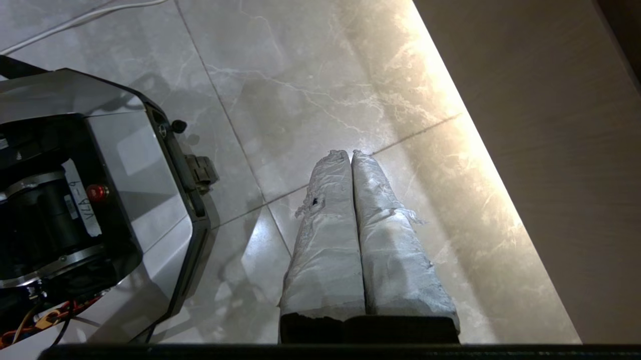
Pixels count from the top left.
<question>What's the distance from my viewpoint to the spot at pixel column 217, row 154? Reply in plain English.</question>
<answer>It's 0.665m away.</answer>
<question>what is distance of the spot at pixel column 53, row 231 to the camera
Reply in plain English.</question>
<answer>Estimated at 0.501m.</answer>
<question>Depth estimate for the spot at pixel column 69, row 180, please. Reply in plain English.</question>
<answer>0.478m or so.</answer>
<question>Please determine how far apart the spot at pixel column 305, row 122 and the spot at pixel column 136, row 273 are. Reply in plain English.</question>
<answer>I get 0.399m.</answer>
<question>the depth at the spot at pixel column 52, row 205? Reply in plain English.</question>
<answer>0.501m from the camera.</answer>
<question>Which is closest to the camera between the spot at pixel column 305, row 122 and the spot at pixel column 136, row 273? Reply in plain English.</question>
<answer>That would be the spot at pixel column 136, row 273.</answer>
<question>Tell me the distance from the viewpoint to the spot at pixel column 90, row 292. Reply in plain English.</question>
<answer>I'd say 0.503m.</answer>
